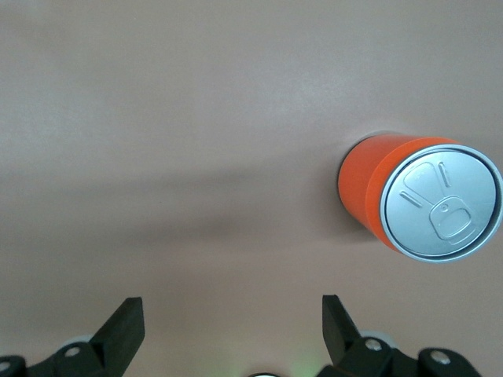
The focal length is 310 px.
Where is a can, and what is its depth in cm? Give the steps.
Location: (427, 194)
Edge pixels: (416, 259), (424, 136)
Size in pixels = √((424 - 416)² + (259 - 136)²) = 123 px
Physical size ≈ 17.1 cm
Distance = focal length × physical size / size in pixels = 310 × 17.1 / 123 = 43.1 cm
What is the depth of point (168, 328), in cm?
69.4
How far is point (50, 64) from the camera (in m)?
0.578
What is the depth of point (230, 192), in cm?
62.3
